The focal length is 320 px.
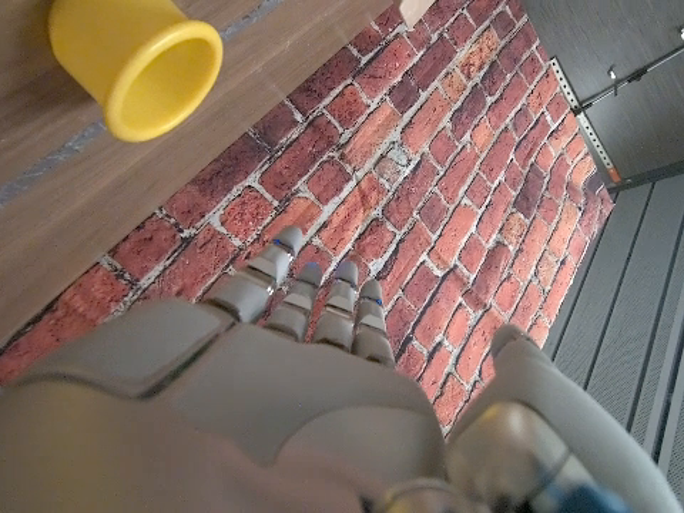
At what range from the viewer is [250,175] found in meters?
0.58

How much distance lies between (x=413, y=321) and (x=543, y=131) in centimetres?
69.2

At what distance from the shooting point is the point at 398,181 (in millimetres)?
677

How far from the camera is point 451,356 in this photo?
2.230 feet

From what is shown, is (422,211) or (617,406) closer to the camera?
(422,211)

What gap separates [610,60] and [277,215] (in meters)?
1.97

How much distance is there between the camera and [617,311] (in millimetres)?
1379

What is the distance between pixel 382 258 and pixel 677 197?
1.98 m

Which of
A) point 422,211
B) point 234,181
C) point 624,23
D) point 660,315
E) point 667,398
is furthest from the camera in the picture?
point 624,23

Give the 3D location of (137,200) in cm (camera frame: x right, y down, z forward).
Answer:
(-25.4, -6.5, 43.4)

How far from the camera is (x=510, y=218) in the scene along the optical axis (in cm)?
78.3

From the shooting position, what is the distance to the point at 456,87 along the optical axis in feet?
2.56

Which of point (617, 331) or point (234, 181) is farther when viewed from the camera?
point (617, 331)

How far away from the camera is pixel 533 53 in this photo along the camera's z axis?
0.91m

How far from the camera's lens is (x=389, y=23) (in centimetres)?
72.1

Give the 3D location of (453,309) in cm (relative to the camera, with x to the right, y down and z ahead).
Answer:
(25.7, 11.3, 69.3)

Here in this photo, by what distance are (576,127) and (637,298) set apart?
0.96 m

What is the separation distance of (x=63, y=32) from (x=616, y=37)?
214.1cm

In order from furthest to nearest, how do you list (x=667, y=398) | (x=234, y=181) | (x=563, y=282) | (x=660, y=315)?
(x=660, y=315)
(x=667, y=398)
(x=563, y=282)
(x=234, y=181)

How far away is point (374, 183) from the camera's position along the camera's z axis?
657 mm

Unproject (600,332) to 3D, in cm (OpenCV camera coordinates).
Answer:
(124.0, 33.7, 137.6)

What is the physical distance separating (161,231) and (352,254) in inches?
12.41
